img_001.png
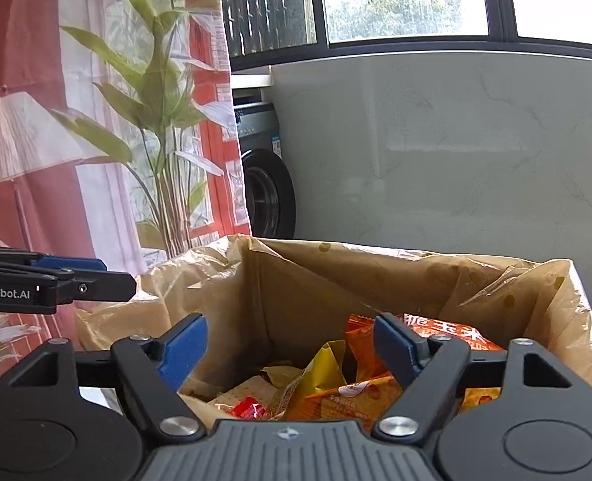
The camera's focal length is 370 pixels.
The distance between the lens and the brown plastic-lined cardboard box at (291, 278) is 33.8 cm.
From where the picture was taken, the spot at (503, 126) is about 109.9 cm away.
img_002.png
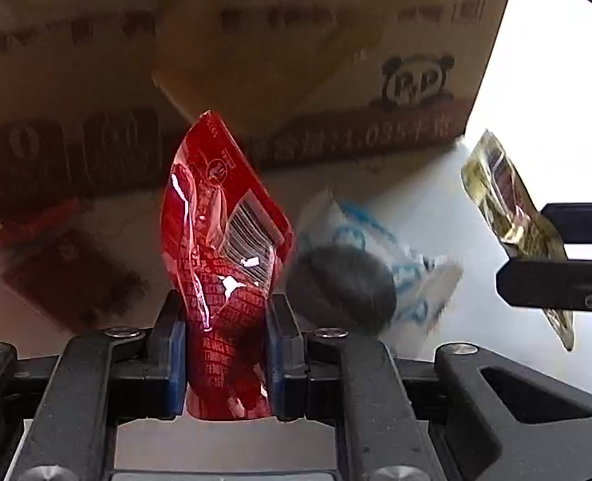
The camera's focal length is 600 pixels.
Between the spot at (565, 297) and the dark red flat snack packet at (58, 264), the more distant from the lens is the dark red flat snack packet at (58, 264).
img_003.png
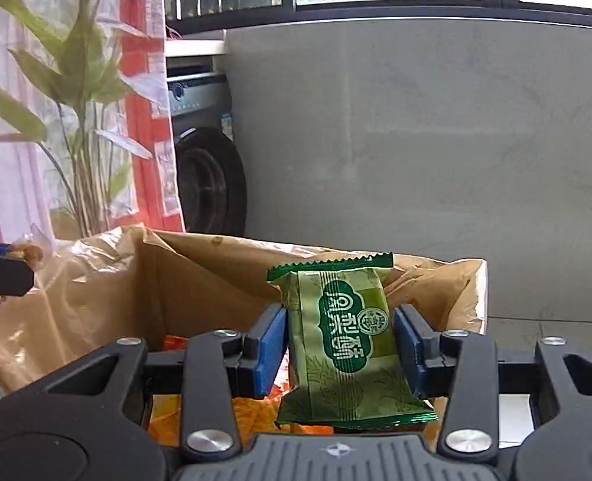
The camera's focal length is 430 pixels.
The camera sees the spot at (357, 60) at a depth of 126.5 cm.
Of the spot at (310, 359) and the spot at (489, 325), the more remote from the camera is the spot at (489, 325).
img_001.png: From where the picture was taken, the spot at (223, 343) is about 33.4 cm away.
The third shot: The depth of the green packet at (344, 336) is 13.5 cm.
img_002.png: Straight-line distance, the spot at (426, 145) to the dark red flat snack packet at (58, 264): 21.8 cm.
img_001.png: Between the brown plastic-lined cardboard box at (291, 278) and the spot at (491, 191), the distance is 113.3 cm.
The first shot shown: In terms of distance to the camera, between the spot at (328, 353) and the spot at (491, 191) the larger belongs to the spot at (491, 191).
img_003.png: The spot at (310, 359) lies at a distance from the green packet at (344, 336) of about 1.3 cm.
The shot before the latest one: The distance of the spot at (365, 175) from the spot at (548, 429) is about 26.3 cm.
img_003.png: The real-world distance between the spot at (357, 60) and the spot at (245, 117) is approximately 44.0 cm.
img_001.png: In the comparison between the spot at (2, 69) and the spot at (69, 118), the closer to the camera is the spot at (2, 69).
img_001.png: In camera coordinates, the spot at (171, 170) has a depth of 65.6 cm.
